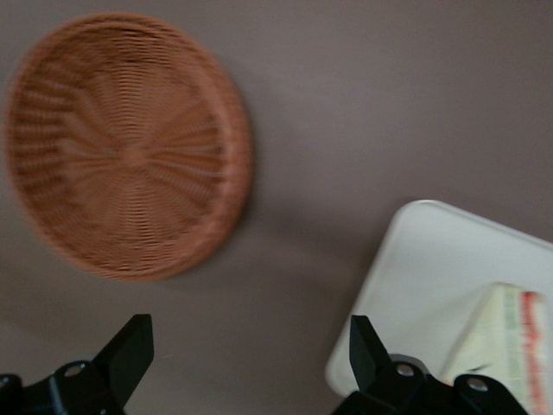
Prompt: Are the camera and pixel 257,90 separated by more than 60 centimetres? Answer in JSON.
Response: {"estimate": false}

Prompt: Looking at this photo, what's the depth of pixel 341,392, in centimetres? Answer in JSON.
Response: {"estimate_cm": 42.9}

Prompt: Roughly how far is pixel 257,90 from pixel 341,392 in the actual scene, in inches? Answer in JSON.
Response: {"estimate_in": 15.4}

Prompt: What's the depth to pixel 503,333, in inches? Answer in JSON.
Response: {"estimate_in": 15.0}

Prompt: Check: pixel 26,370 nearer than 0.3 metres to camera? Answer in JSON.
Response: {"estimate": false}

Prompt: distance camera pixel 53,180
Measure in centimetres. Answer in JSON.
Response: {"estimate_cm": 42.5}

